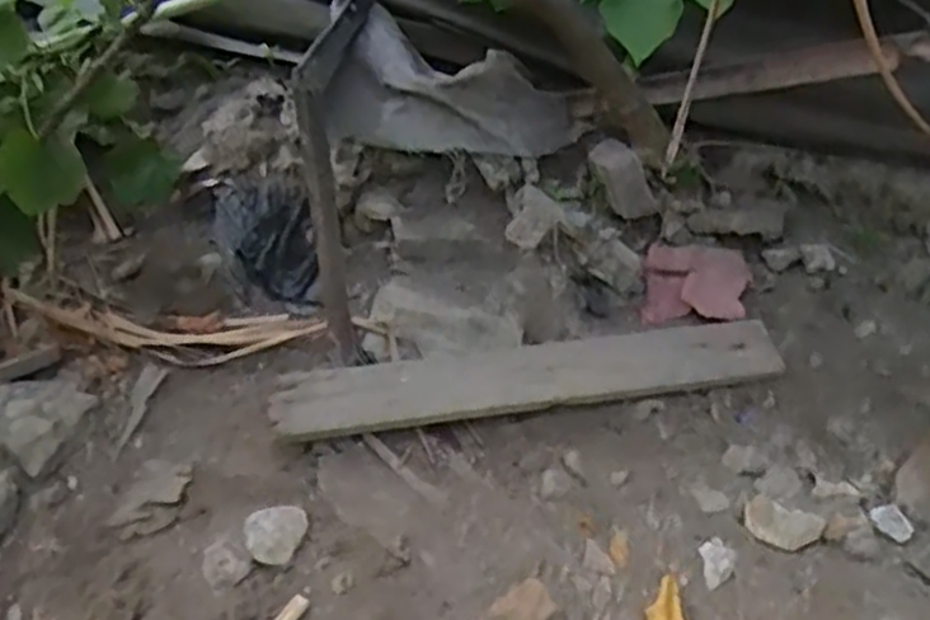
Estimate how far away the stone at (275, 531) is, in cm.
92.0
